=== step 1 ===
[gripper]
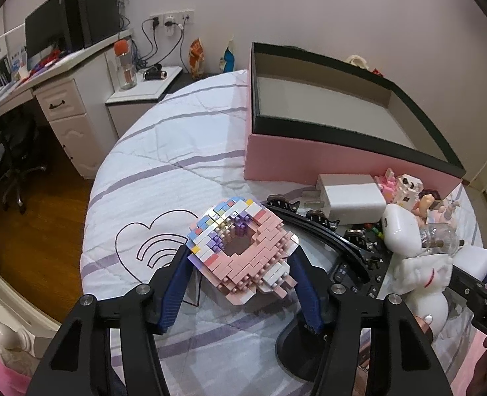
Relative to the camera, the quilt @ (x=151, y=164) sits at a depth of 0.160 m.
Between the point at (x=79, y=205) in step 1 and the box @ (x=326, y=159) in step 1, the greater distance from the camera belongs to the point at (x=79, y=205) in step 1.
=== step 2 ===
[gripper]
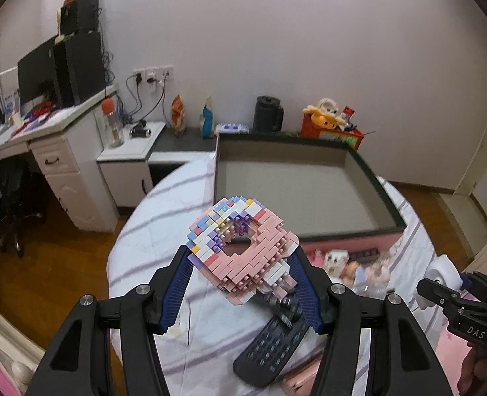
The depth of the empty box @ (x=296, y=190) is 0.345 m.
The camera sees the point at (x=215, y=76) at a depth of 0.963 m.
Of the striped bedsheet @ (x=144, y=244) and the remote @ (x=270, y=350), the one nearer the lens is the remote.
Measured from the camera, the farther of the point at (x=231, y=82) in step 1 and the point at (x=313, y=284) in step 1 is the point at (x=231, y=82) in step 1.
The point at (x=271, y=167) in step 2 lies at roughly 0.386 m from the camera.
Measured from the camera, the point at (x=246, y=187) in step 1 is 0.159 m away.
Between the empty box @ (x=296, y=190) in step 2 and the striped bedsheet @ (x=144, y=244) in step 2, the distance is 0.256 m.
